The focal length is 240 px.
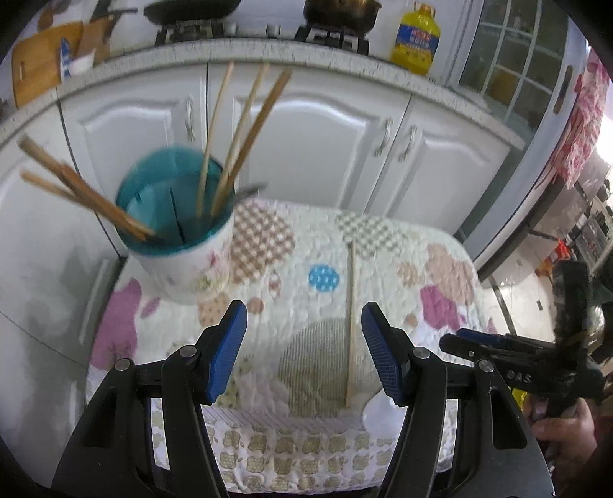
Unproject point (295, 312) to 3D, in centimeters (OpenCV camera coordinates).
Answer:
(-0.9, 7.2, 26.9)

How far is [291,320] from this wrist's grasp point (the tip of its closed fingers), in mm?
139

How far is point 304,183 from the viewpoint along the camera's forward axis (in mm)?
593

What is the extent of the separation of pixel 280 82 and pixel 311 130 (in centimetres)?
36.9

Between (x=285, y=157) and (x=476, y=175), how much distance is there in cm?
60.2

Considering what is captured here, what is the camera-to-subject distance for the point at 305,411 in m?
0.196

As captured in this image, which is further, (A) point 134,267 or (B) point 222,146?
(B) point 222,146

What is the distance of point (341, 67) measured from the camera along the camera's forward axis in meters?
0.344

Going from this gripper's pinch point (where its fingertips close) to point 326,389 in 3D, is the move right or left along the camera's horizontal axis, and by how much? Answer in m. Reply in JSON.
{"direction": "right", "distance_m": 0.025}

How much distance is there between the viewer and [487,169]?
56.0cm

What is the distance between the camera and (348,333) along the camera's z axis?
0.261m

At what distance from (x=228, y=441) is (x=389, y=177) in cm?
65.1

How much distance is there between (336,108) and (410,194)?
0.351m

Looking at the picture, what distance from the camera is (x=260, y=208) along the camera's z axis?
367 mm

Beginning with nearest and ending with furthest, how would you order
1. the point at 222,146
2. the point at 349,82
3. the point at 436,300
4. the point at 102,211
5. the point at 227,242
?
the point at 102,211 < the point at 227,242 < the point at 436,300 < the point at 349,82 < the point at 222,146

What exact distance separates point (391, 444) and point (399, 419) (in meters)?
0.031

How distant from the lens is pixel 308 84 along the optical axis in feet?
1.281

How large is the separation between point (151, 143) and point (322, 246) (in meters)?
0.474

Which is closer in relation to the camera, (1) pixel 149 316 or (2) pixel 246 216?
(1) pixel 149 316

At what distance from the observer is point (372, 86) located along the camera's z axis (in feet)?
1.287

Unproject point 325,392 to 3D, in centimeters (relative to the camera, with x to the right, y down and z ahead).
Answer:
(2.3, 14.6, 21.2)

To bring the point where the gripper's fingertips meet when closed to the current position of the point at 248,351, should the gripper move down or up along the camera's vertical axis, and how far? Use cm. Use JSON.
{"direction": "down", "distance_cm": 7.2}

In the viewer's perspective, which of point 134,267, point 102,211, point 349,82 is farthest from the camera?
point 349,82

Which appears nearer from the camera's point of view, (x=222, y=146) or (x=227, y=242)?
(x=227, y=242)

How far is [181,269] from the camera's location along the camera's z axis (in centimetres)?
18.1

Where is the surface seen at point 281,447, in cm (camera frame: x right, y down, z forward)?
(-2.1, 18.8, 16.7)

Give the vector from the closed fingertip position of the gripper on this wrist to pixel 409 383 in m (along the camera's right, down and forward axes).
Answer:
(0.036, 0.010, -0.066)
